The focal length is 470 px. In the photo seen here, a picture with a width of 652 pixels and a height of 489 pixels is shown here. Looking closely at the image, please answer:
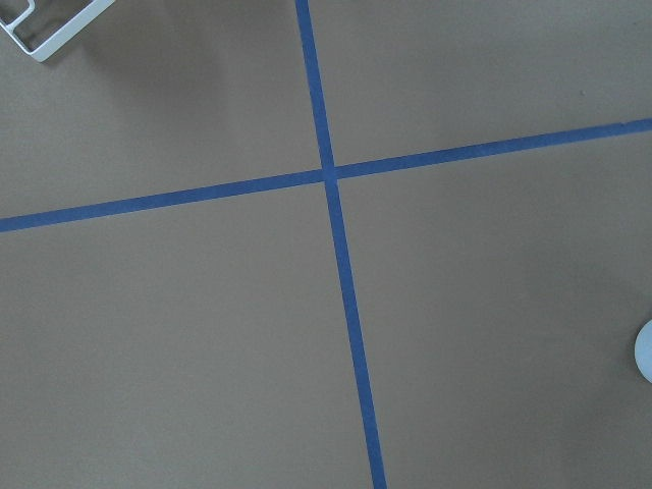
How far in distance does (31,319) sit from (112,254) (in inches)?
3.11

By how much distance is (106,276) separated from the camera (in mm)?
359

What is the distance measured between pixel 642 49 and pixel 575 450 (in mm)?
318

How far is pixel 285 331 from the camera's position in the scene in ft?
1.186

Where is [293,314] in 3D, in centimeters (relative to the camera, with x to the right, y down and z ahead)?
(-2.5, 5.1, 36.2)

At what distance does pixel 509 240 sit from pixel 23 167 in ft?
1.233

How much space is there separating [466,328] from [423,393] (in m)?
0.060

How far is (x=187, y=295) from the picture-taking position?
36.0 cm

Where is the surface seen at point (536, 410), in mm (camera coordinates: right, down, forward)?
(162, 125, 364)

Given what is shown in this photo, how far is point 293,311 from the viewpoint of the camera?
0.362 metres

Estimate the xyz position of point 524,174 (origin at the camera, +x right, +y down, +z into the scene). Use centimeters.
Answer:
(15.3, -5.6, 36.6)

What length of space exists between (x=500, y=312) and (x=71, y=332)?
0.327 metres

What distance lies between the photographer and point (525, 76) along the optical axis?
0.367 meters

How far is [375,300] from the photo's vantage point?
1.192 feet

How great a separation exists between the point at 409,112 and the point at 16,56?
0.996ft

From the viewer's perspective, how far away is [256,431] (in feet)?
1.181

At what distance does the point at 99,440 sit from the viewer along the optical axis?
1.174ft

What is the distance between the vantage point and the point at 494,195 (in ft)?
1.200
